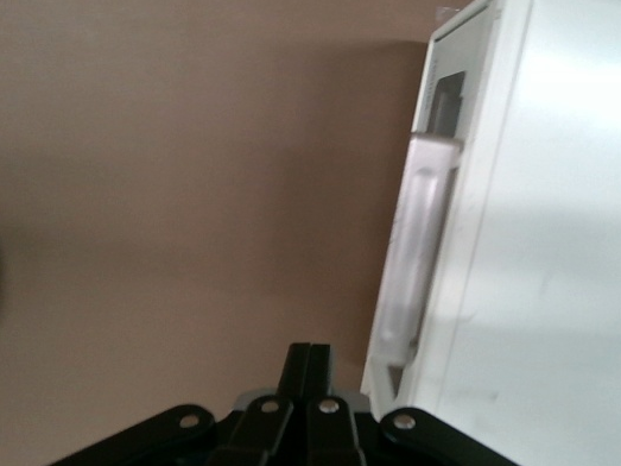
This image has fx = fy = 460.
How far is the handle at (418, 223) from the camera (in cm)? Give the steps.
Physical span ≈ 13.1 cm
Endpoints: (387, 364), (437, 138)
Span in the image = √((437 − 387)² + (364 − 138)²) = 231 px
Depth = focal length × physical span / span in the image = 460 × 13.1 / 231 = 26.1 cm
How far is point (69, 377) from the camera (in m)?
0.463
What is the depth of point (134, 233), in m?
0.437
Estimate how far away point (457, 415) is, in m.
0.254
